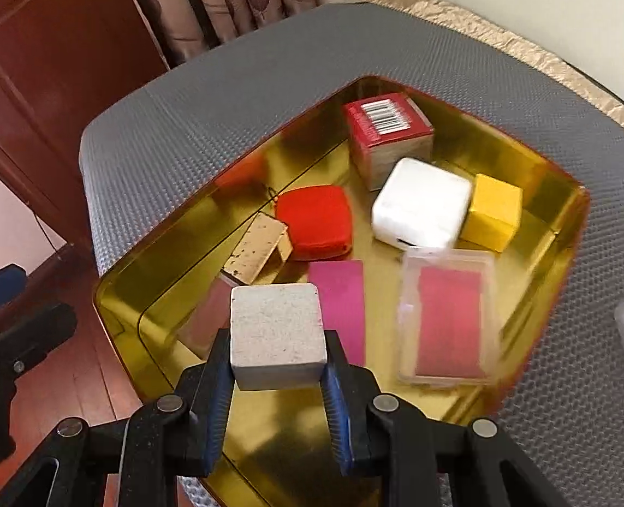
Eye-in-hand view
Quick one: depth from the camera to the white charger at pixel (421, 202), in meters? ~0.18 m
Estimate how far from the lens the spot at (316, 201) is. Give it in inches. ~8 in
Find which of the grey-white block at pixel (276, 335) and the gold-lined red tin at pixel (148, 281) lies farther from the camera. The gold-lined red tin
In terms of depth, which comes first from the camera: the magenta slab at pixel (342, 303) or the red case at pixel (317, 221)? The magenta slab
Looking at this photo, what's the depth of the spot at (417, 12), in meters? ~0.39 m
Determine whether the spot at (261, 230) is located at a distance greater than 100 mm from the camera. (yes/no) Yes
